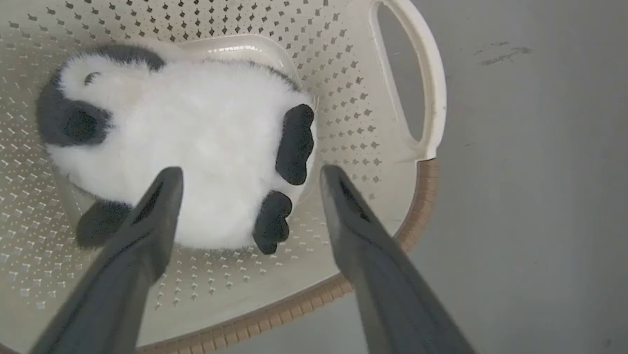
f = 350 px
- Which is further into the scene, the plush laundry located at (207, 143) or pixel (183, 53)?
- Pixel (183, 53) is more distant.
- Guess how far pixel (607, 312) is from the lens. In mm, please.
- I'd estimate 499 mm.
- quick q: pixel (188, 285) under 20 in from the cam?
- yes
